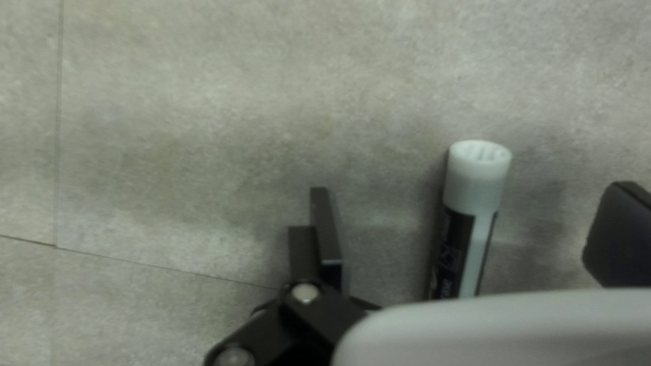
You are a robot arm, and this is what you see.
Estimate depth: point (259, 107). Reply in plain English.
Answer:
Estimated at 14.3 centimeters.
Tell me the distance from the viewpoint to point (8, 158). Reply in plain English.
Answer:
14.3 centimeters or so.
Using depth, how far is point (366, 92) from point (633, 227)? Reply in plain English.
Answer:
approx 8.6 centimeters
Range to point (222, 218)? Reply in plain English.
Answer:
Around 16.0 centimeters.
what is distance of point (633, 227) to the camera
Reply in plain English.
Answer:
13.9 centimeters, roughly.
